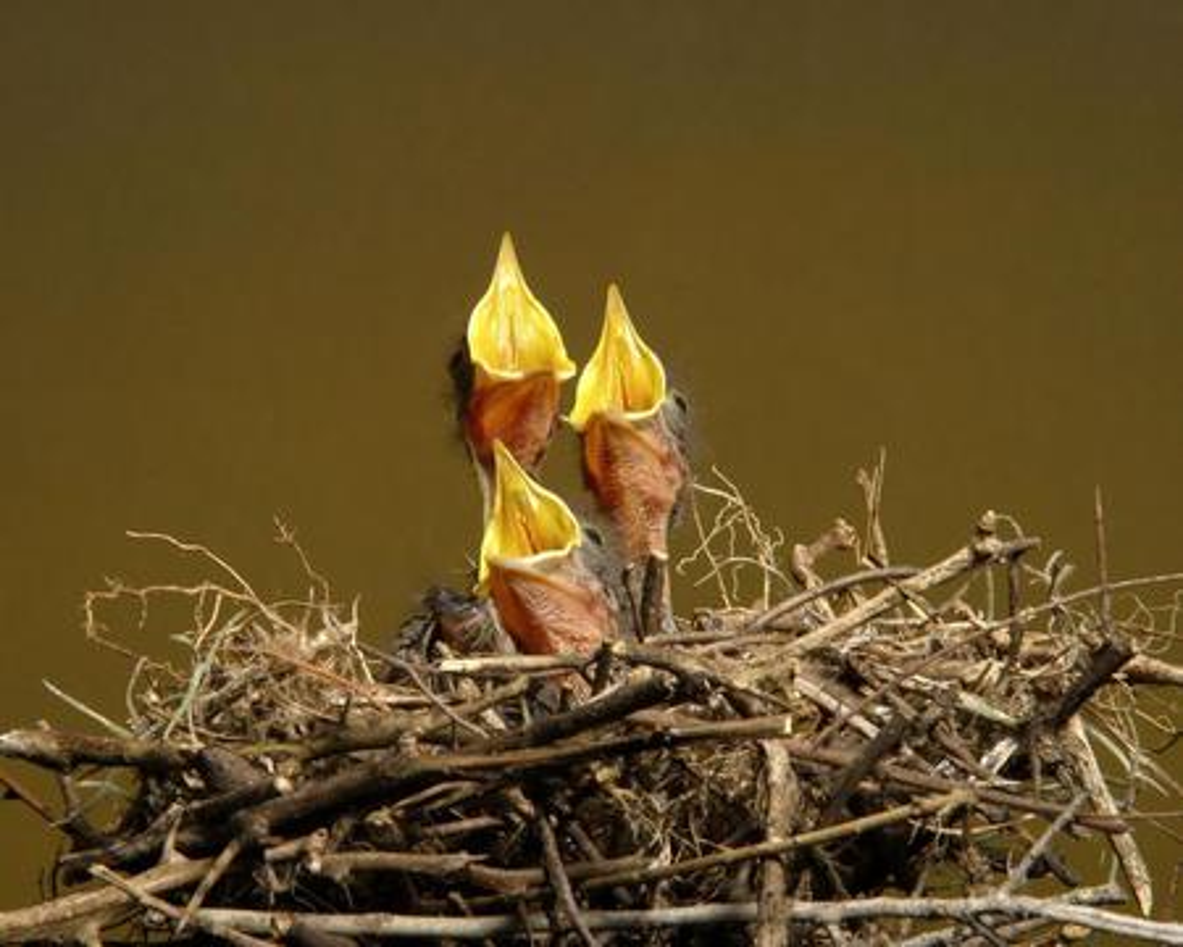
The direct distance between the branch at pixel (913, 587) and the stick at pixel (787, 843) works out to 62 mm.
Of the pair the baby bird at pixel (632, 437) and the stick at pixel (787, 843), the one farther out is the baby bird.
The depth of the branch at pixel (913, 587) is 535 mm.
